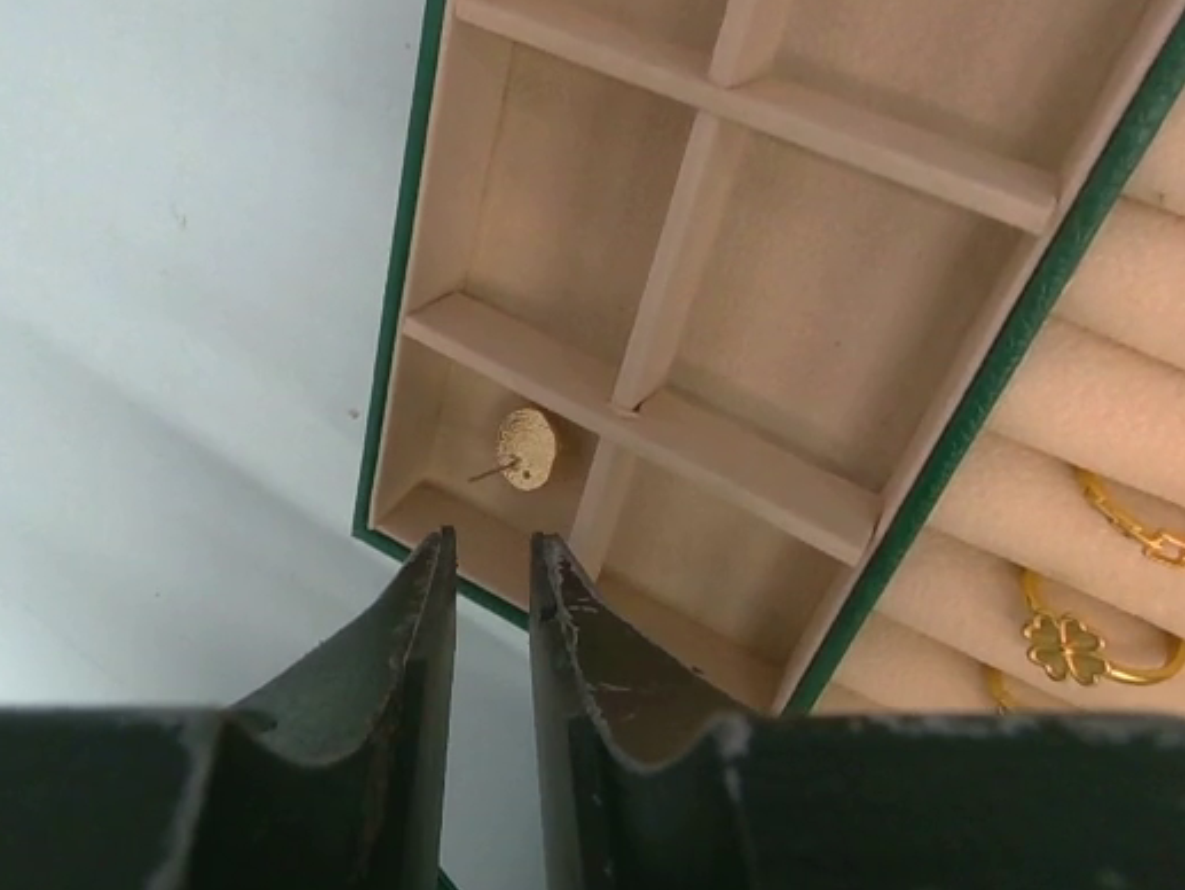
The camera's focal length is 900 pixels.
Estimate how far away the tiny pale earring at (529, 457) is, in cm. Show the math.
True size ≈ 1.1 cm
Edges: (499, 441), (551, 470)
Size in the image = √((551 − 499)² + (470 − 441)²) = 60 px
Distance from the camera = focal length × true size ÷ size in the image = 900 × 1.1 ÷ 60 = 16.5 cm
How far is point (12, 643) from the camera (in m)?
0.34
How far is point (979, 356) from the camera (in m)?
0.11
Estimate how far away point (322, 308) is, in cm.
18.9
